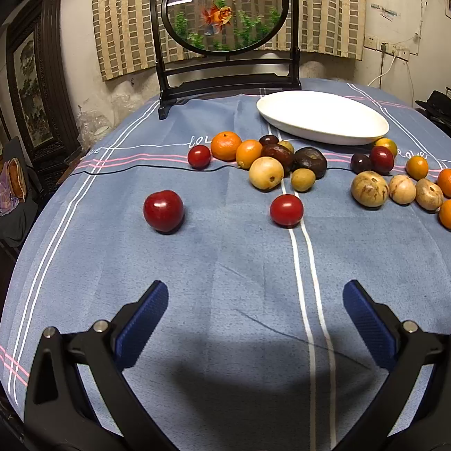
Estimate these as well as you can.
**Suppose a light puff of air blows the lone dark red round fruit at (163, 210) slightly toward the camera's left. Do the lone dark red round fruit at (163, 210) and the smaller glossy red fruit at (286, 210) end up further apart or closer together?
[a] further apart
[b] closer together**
a

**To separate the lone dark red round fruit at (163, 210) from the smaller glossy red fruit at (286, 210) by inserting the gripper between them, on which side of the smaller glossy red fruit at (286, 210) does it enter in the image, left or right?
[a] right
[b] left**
b

